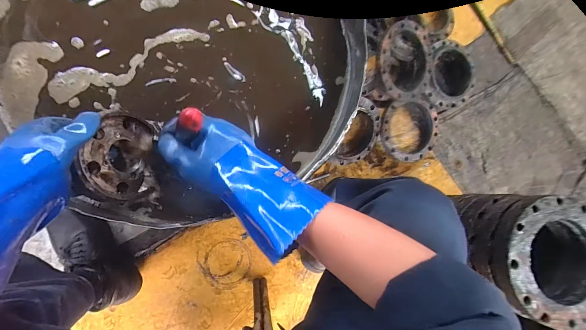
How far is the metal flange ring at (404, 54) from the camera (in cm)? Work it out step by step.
Opposite edges: (405, 19), (399, 98)
True size: about 22.3 cm
Apparent size = sqrt((405 - 399)^2 + (98 - 19)^2) = 79 px
Focal length: about 280 px
Distance = focal length * true size / apparent size = 280 * 22.3 / 79 = 79.0 cm
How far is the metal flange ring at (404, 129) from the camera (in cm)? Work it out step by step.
Opposite edges: (408, 99), (408, 161)
True size: about 19.5 cm
Apparent size = 161 - 99 = 62 px
Distance = focal length * true size / apparent size = 280 * 19.5 / 62 = 88.1 cm
